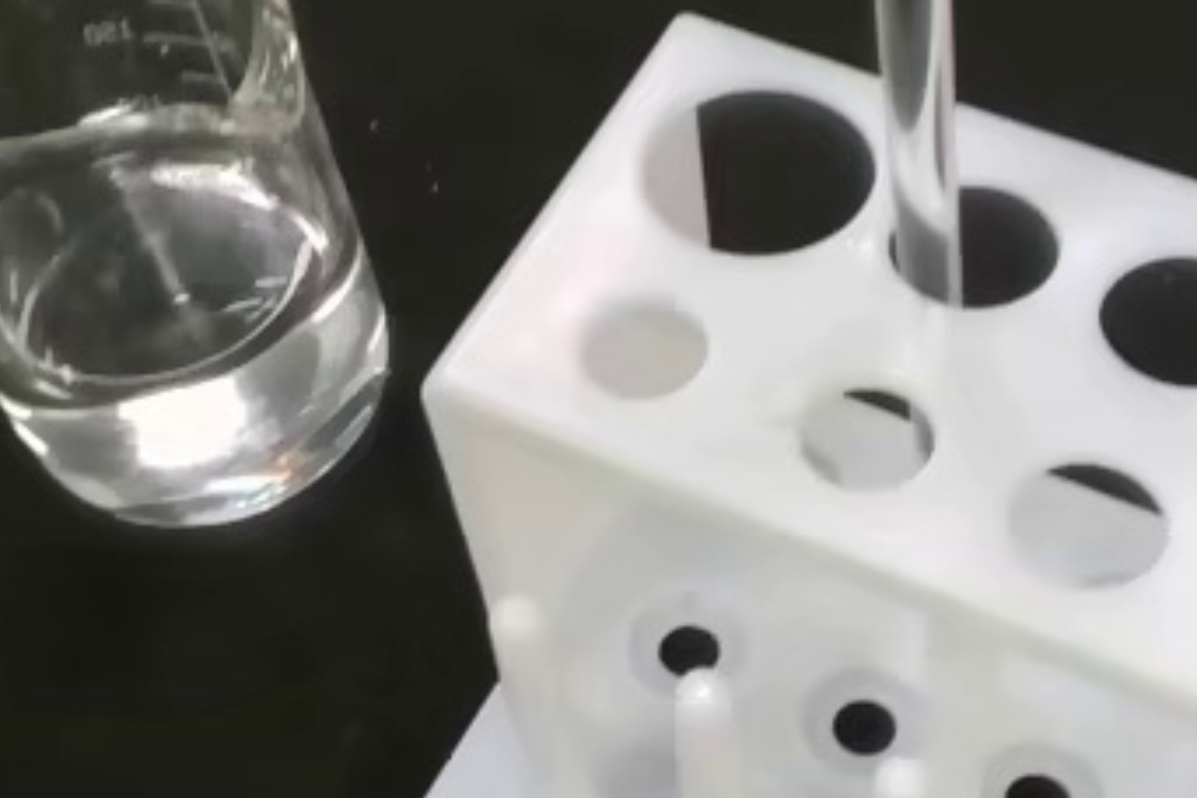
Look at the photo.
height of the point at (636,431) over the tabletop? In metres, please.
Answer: 0.089 metres
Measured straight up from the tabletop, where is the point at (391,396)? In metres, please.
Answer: 0.000 metres
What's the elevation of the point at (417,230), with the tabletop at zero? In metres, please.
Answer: 0.000 metres
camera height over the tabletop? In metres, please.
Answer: 0.303 metres
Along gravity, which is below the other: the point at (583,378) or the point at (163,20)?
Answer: the point at (163,20)
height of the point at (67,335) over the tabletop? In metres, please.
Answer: 0.054 metres
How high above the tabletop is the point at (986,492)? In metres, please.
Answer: 0.089 metres
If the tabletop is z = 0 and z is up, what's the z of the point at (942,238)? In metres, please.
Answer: 0.099 metres
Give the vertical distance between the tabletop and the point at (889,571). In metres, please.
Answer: 0.089 metres
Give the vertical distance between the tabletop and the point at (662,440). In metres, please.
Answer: 0.089 metres
